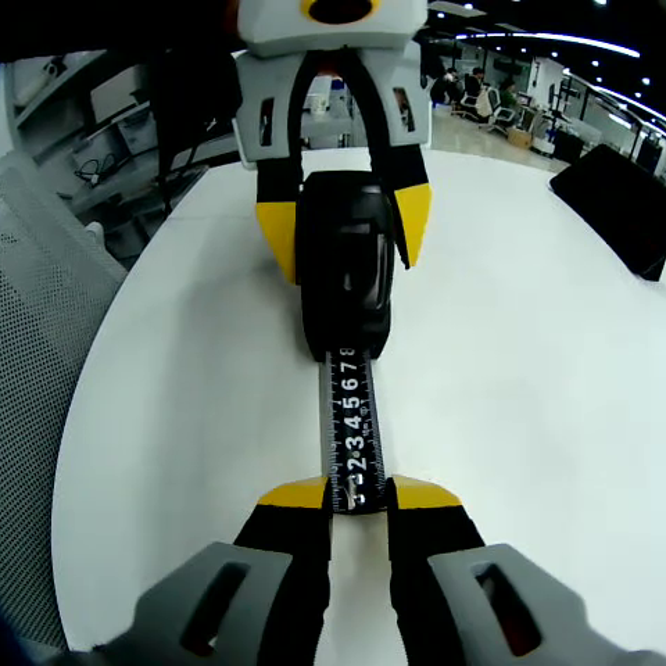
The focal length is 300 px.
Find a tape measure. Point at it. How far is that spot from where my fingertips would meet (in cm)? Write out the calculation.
Where the fingertips would meet: pixel (359, 475), depth ≈ 12.5 cm
Tape measure: pixel (357, 472), depth ≈ 11.9 cm
Forward = object depth − fingertip depth = 11.9 − 12.5 = -0.6 cm
Right of the fingertips ≈ -0.1 cm
Down from the fingertips ≈ -0.5 cm
Straight-line distance = √(forward² + right² + down²) = √((-0.6)² + (-0.1)² + (-0.5)²) = 0.8 cm
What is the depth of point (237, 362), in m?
0.16
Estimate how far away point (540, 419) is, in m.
0.14
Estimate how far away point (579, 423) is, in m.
0.13
